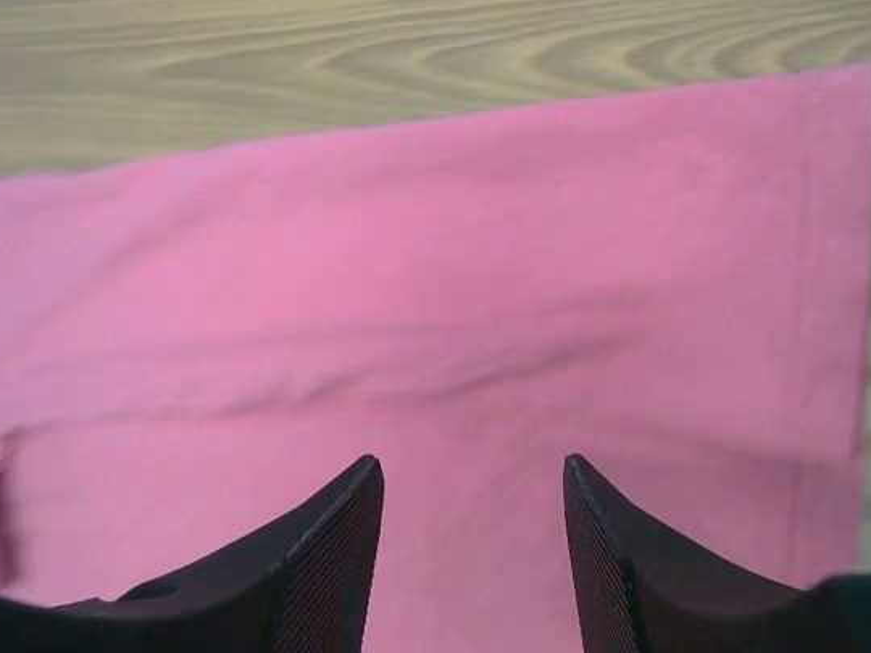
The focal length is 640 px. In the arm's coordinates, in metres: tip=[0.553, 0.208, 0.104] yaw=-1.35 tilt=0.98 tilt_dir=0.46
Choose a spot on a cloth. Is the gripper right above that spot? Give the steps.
Cloth: pixel (625, 281)
Going straight down, the gripper lands at: (554, 455)
Gap right in the image ≈ 0.027 m
Gap up in the image ≈ 0.061 m
Image right, in the arm's axes = (cos(yaw), sin(yaw)) = (cos(-1.35), sin(-1.35)) = (0.219, -0.976)
Image up, in the arm's axes = (-sin(yaw), cos(yaw)) = (0.976, 0.219)
Move = gap right × image right + gap up × image up = 0.027 × (0.219, -0.976) + 0.061 × (0.976, 0.219) = (0.065, -0.013) m
New position = tip + move = (0.553, 0.208) + (0.065, -0.013) = (0.618, 0.195) m
Distance to move = √(0.065² + (-0.013)²) = 0.066 m
Lined up (within 0.02 m)? 0.066 ≥ 0.02, so no
